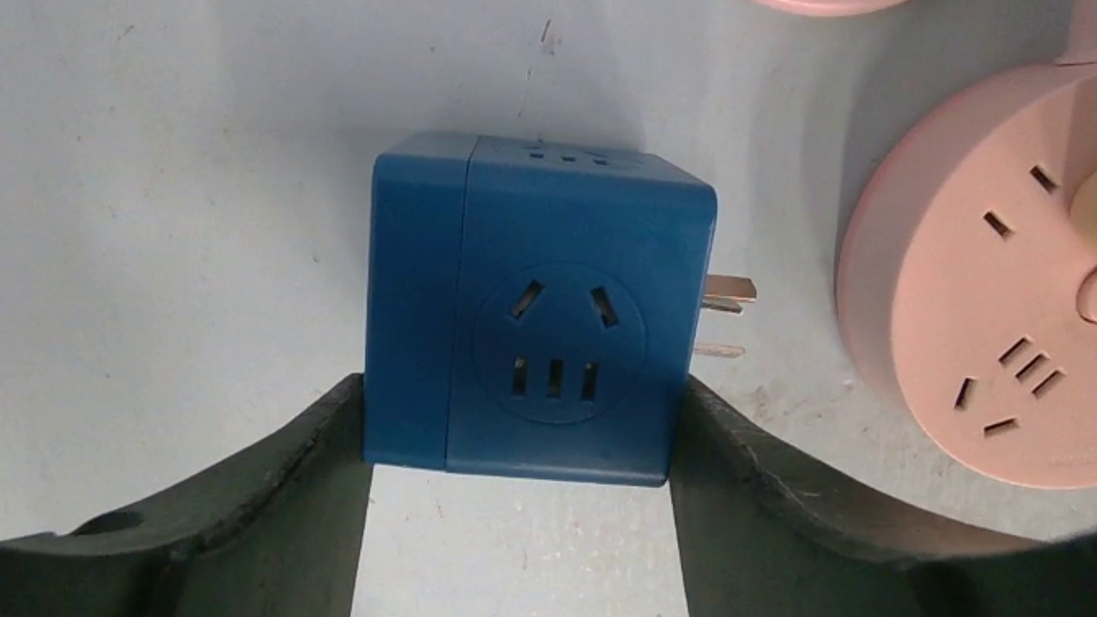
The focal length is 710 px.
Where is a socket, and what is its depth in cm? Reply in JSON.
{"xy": [1001, 339], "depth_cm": 16.0}
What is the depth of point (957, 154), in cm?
15.2
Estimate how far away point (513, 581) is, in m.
0.212
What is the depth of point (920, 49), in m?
0.168
